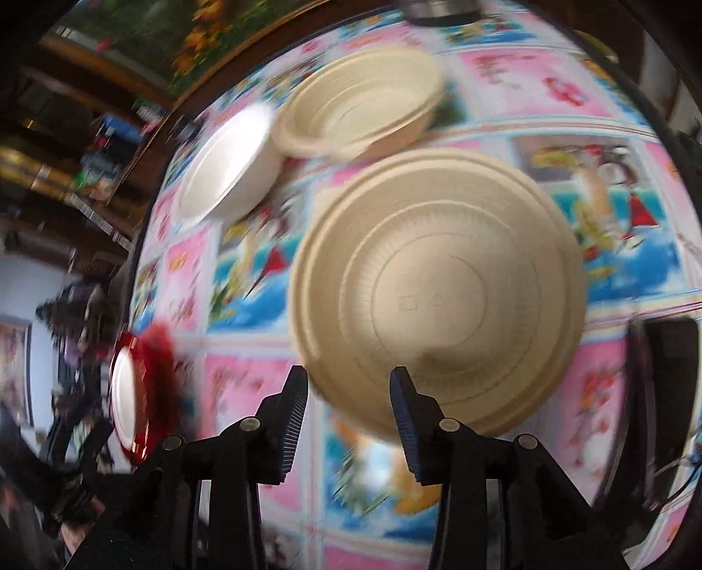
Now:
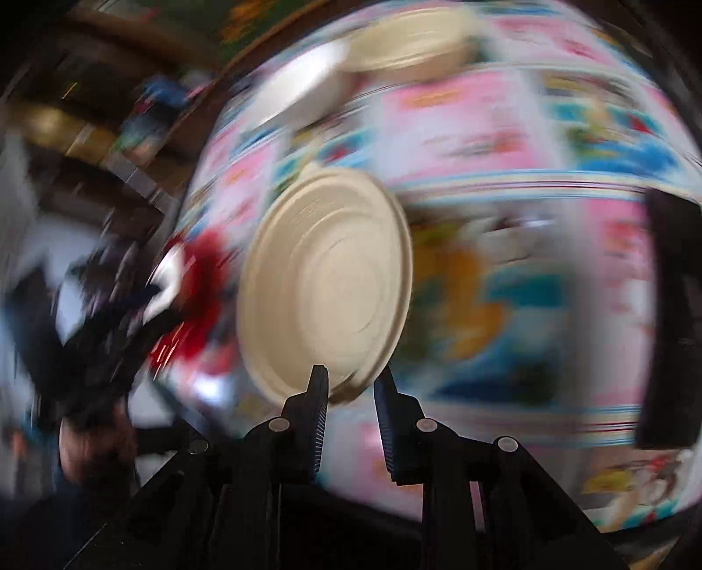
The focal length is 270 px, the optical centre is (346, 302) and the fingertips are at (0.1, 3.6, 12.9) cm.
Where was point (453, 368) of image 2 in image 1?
[390, 519]
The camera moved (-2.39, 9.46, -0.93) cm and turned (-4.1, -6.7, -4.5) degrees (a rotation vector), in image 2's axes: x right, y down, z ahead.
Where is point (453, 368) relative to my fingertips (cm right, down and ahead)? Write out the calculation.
Match in image 1: (390, 519)
Lens distortion: too large to triangulate
Estimated depth: about 14.9 cm
Right of the camera: about 6.3 cm
Down from the camera: about 3.9 cm
From the fingertips = (right, down, depth) - fingertips = (6.3, 3.9, 14.9) - (0.1, 3.6, 12.9) = (6.2, 0.3, 2.0) cm
Is that point where the fingertips would close? no
